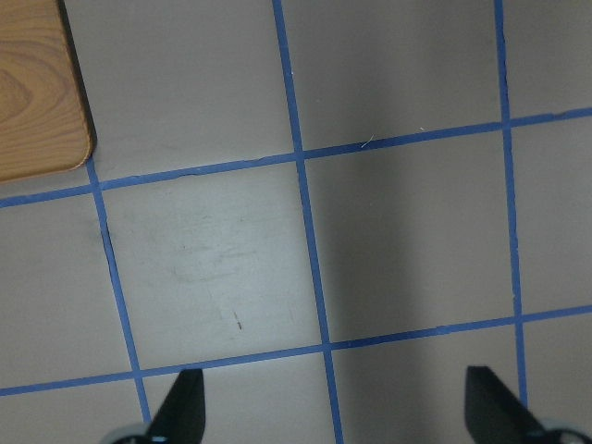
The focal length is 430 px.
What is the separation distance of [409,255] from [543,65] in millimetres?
262

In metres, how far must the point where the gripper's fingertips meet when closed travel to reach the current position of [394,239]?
0.367

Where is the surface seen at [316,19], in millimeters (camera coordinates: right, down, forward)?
(18, -221, 470)

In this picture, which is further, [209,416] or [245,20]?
[209,416]

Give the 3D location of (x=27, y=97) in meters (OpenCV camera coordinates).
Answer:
(-0.307, -0.139, 0.479)

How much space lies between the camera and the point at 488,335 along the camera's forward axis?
53.2cm

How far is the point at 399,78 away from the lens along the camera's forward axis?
48.1cm

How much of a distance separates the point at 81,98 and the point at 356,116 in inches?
12.20

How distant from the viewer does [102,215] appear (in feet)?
1.655

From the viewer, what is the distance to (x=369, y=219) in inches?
19.97

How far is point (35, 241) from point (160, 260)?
5.88 inches

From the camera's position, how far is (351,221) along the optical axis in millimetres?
508

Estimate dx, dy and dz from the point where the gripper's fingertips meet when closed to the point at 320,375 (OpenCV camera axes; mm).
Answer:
(14, 136, 379)

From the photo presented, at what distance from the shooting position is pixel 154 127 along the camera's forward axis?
488 mm

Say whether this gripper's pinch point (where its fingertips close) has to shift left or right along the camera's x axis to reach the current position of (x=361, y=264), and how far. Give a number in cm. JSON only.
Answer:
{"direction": "right", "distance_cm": 6.2}

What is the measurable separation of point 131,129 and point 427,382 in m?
0.473

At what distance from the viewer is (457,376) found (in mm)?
541

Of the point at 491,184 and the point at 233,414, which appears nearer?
the point at 491,184

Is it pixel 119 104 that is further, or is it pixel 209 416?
pixel 209 416

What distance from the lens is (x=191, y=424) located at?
0.129m

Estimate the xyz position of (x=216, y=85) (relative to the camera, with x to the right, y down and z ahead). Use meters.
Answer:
(-0.093, -0.152, 0.481)

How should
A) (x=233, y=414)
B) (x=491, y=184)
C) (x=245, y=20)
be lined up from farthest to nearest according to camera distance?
(x=233, y=414)
(x=491, y=184)
(x=245, y=20)

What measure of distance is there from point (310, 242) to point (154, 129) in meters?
0.222

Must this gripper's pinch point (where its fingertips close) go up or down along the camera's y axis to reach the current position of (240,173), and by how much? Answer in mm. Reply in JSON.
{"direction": "up", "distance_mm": 114}

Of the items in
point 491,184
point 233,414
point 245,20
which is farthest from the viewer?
point 233,414

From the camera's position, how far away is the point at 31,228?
1.661 feet

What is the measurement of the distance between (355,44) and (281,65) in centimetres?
8.5
